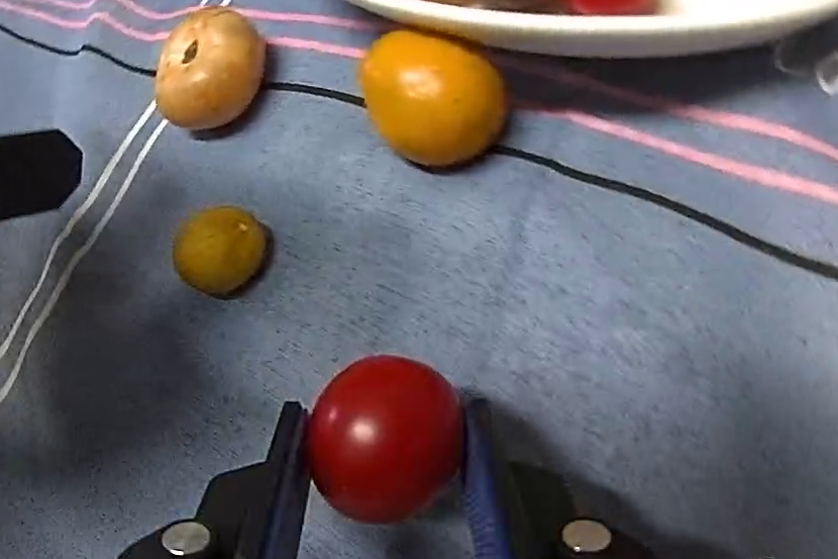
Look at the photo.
The width across the red fruit at (388, 422) works out to 28 mm.
Of the red fruit at (388, 422) and the pale tan fruit at (214, 57), the more remote from the camera is the pale tan fruit.
